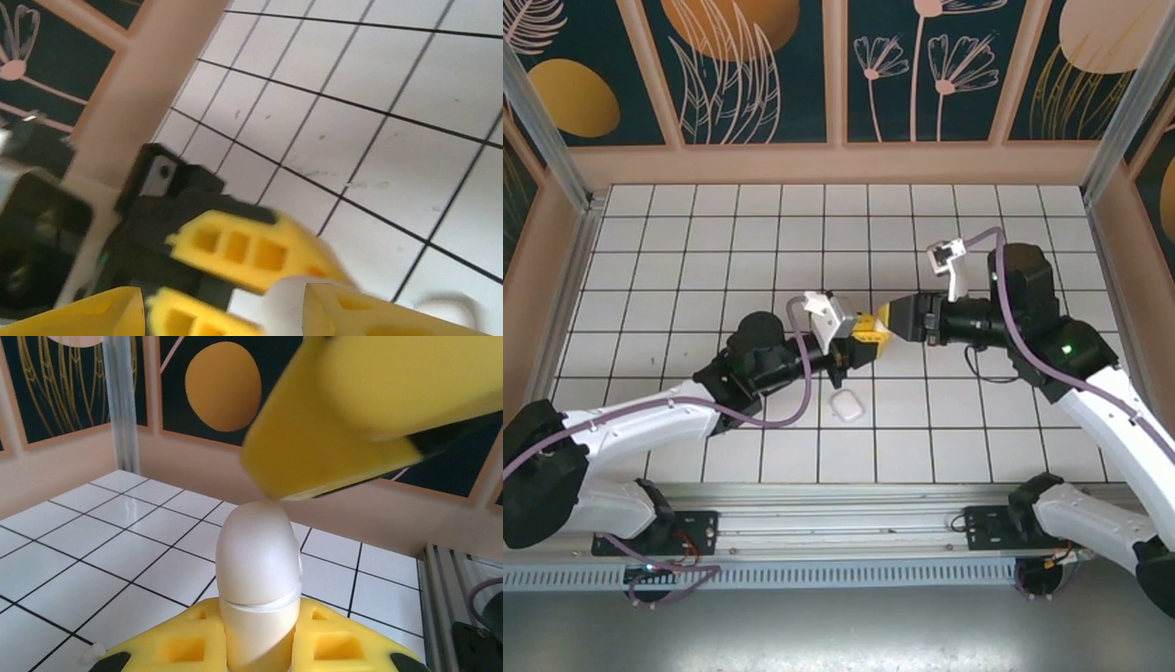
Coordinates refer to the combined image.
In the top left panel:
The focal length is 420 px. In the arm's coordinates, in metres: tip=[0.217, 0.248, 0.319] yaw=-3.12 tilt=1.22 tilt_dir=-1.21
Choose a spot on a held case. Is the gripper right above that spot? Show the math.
Held case: at (290, 312)
Spot straight below the gripper: (285, 324)
Error right in the image ≈ 0.002 m
Error up in the image ≈ 0.003 m
Image right, in the arm's axes = (cos(yaw), sin(yaw)) = (cos(-3.12), sin(-3.12)) = (-1.000, -0.022)
Image up, in the arm's axes = (-sin(yaw), cos(yaw)) = (0.022, -1.000)
Move = error right · image right + error up · image up = 0.002 · (-1.000, -0.022) + 0.003 · (0.022, -1.000) = (-0.002, -0.003) m
New position = tip + move = (0.217, 0.248) + (-0.002, -0.003) = (0.215, 0.245) m
Distance to move = √((-0.002)² + (-0.003)²) = 0.004 m
Lined up (within 0.02 m)? 0.004 < 0.02, so yes
